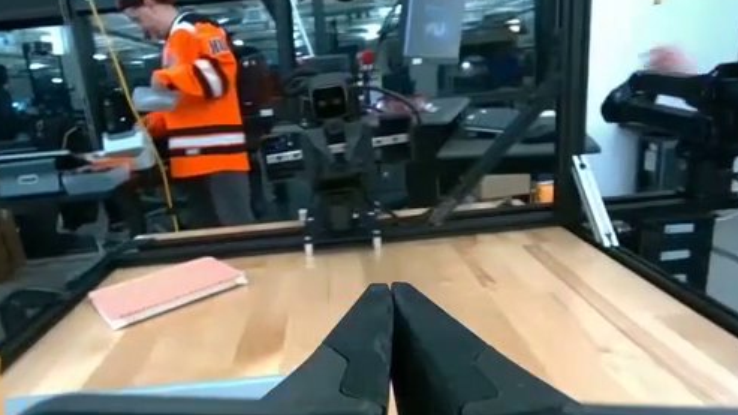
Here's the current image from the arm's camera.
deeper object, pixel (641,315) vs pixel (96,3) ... Pixel (96,3)
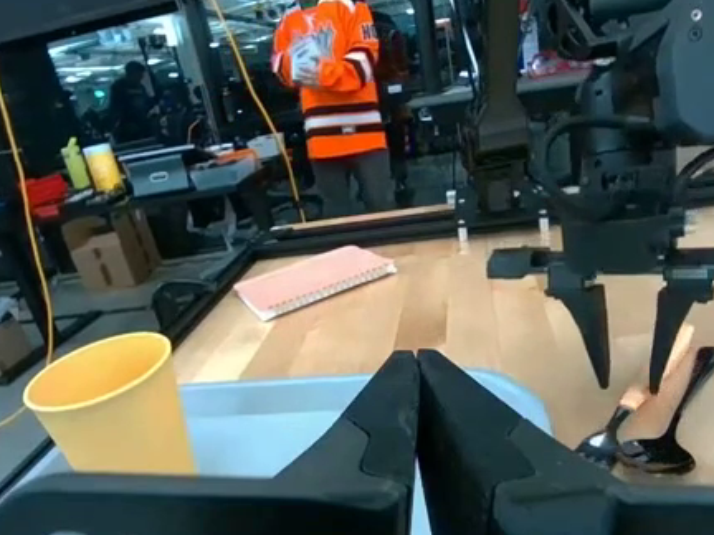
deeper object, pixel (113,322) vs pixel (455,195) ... Pixel (113,322)
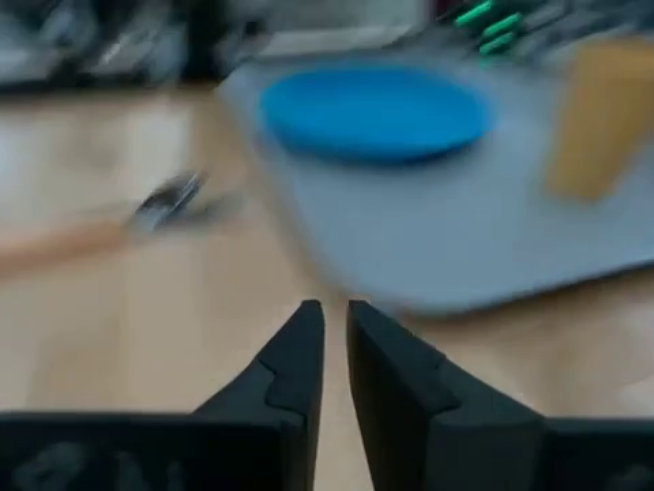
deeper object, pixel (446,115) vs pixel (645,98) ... Pixel (446,115)
